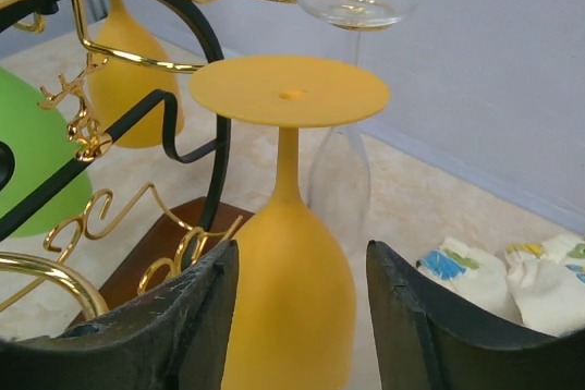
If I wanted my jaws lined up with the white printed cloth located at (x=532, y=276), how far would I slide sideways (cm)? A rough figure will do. 19 centimeters to the right
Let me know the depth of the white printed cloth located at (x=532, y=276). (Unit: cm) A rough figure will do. 37 centimeters
